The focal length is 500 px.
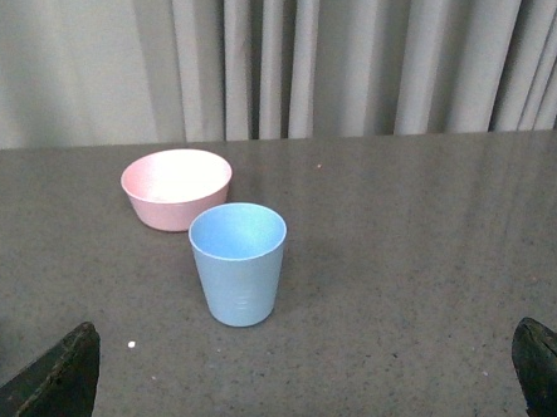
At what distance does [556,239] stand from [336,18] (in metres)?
0.380

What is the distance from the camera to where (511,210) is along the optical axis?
1.898ft

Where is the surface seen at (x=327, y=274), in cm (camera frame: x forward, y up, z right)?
(47.4, -6.3, 4.6)

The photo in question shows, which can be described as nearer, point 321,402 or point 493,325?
point 321,402

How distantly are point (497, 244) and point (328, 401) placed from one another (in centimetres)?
27.2

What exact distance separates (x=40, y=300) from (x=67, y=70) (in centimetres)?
36.6

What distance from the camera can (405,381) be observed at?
36.7 centimetres

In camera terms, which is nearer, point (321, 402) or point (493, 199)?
point (321, 402)

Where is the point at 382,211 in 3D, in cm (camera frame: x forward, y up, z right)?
(57.4, -0.4, 11.8)

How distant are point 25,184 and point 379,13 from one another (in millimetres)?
504

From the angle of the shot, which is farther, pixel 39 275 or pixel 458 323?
pixel 39 275

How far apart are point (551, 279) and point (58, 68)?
643 millimetres

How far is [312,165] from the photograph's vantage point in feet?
2.218

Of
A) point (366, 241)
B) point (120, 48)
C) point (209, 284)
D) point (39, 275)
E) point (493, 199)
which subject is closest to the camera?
point (209, 284)

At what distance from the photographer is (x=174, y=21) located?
2.111ft

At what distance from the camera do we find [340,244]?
517mm

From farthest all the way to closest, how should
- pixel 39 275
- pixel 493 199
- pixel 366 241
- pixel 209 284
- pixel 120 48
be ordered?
pixel 120 48, pixel 493 199, pixel 366 241, pixel 39 275, pixel 209 284

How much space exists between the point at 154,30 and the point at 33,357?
0.438 metres

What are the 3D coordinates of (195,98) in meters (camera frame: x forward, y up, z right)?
(0.692, 0.152, -0.115)

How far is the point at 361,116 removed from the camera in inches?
29.04

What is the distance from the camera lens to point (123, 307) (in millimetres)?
434

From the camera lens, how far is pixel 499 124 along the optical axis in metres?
0.756

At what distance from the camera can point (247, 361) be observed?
382mm
